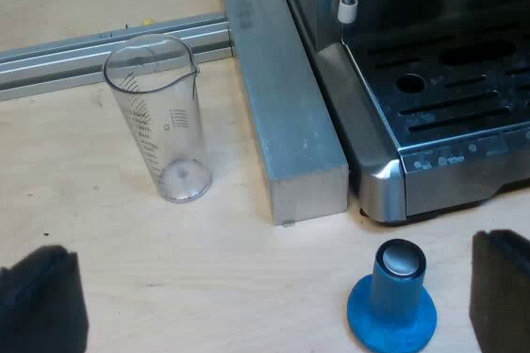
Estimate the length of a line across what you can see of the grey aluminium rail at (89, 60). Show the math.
True size ≈ 3.9 cm
Edges: (85, 36), (94, 82)
Apparent size = √((94 - 85)² + (82 - 36)²) = 47 px
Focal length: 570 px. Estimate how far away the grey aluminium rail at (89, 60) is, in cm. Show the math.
Depth = focal length × true size / apparent size = 570 × 3.9 / 47 = 47.3 cm
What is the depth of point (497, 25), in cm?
42.4
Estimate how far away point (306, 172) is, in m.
0.355
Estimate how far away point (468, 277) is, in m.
0.355
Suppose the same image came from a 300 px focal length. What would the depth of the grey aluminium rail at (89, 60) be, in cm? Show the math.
Depth = focal length × true size / apparent size = 300 × 3.9 / 47 = 24.9 cm
